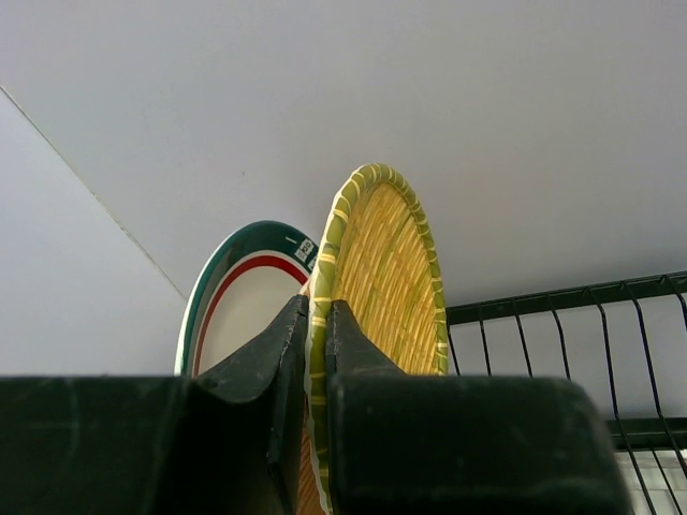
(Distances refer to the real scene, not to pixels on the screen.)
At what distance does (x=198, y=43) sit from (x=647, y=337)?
1.179ft

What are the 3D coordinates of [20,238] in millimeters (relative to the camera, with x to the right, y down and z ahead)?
(-179, -13, 237)

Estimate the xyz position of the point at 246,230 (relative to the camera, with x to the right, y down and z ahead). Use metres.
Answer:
(-0.044, -0.015, 0.209)

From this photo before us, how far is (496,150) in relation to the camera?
235 mm

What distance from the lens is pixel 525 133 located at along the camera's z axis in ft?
0.741

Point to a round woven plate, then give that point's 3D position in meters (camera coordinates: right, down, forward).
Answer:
(385, 268), at (0.025, 0.004, 0.213)

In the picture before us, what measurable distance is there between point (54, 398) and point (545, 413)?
0.038 meters

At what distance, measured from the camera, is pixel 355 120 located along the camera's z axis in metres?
0.234

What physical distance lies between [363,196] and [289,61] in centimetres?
9.3

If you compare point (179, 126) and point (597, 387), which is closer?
point (179, 126)

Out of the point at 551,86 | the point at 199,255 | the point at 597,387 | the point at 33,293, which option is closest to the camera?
the point at 551,86

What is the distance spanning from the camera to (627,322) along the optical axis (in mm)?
302

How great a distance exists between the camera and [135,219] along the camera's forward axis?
29.3 centimetres

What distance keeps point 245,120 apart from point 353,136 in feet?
0.206

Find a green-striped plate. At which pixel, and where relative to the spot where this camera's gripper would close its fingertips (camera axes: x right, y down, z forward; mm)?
[243, 290], offset (-43, -2, 72)

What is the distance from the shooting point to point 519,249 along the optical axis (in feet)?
0.906

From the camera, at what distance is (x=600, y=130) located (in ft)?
0.717

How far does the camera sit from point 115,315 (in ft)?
0.929

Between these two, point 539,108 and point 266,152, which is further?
point 266,152
